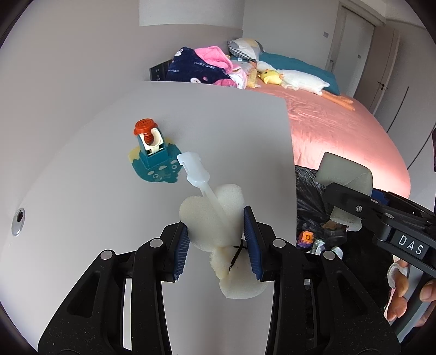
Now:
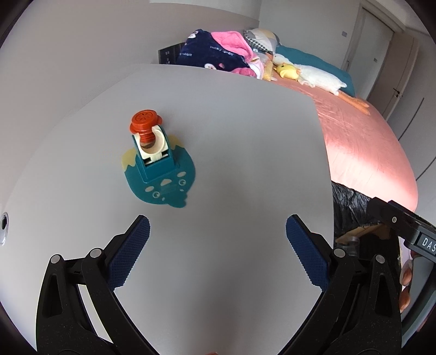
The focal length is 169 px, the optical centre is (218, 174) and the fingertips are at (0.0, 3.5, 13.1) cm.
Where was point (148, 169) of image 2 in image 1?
[149, 159]
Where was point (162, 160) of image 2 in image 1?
[159, 151]
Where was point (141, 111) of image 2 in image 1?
[142, 120]
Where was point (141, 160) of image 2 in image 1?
[144, 153]
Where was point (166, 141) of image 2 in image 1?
[162, 138]
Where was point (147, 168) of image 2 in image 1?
[149, 158]
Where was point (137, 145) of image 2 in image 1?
[141, 141]
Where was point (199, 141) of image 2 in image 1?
[187, 138]
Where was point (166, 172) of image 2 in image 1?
[163, 161]
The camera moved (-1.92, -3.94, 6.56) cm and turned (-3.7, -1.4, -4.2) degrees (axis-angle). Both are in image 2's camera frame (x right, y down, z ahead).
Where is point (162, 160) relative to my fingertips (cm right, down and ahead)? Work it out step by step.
In image 1: (159, 151)
Lens distortion: small
With the camera's turn undone = (159, 151) rotated by (3.7, 1.4, 4.2) degrees = (165, 136)
Parallax in y = 136 - 160 = -24 px
Pixels from centre = 136 - 174 = -38 px
Depth = (focal length × move down - pixels from centre × move ahead) / parallax = (169 × (-3.94) - (-38) × 6.56) / (-24) = (-665.86 - (-249.28)) / (-24) = -416.58 / (-24) = 17.4 cm
Right of the camera ≈ -6.1 cm
Down from the camera ≈ -1.5 cm
Offset = (right, down, depth) - fingertips = (-6.1, -1.5, 17.4) - (0.0, 3.5, 13.1) = (-6.1, -5.0, 4.3) cm
Is that point where the fingertips would close? no
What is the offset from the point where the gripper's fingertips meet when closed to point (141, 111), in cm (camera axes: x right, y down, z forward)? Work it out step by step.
In image 1: (142, 120)
Lens distortion: too large to triangulate
Depth by eye ≈ 19.7 cm
Right of the camera ≈ -10.3 cm
Down from the camera ≈ -8.3 cm
Offset = (right, down, depth) - fingertips = (-10.3, -8.3, 19.7) - (0.0, 3.5, 13.1) = (-10.3, -11.8, 6.6) cm
Is that point where the fingertips would close? no
